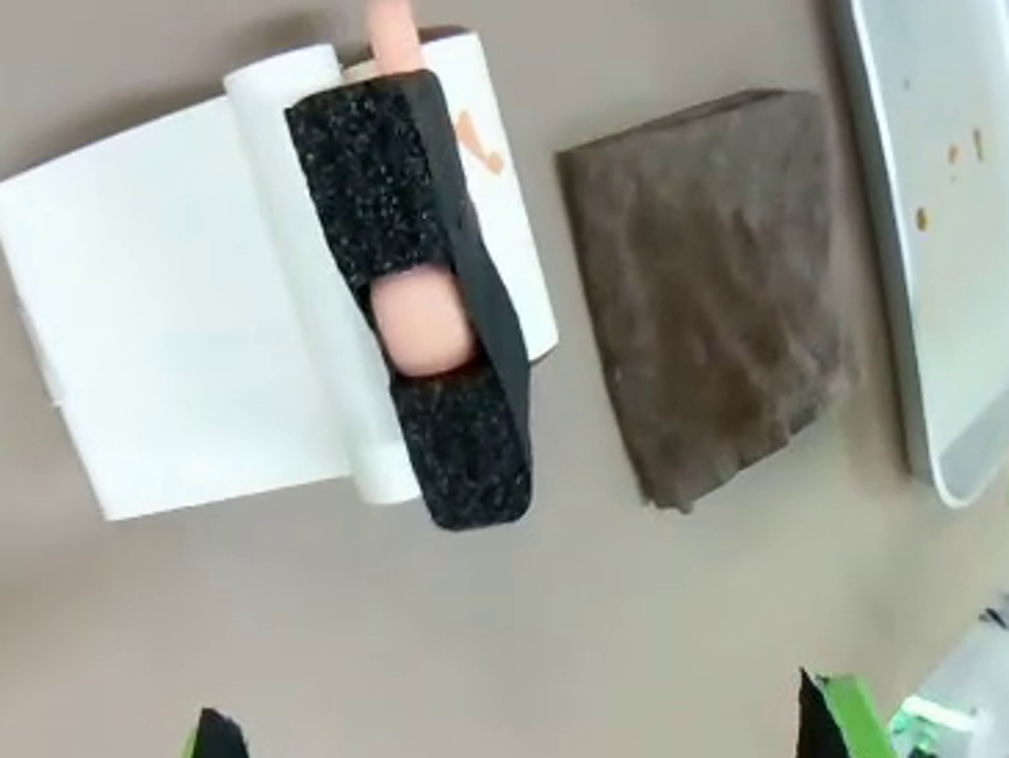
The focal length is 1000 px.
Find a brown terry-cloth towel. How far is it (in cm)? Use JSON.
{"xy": [700, 222], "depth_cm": 42.6}
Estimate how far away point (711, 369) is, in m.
0.438
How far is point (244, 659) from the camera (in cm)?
31.5
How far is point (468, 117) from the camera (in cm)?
27.6
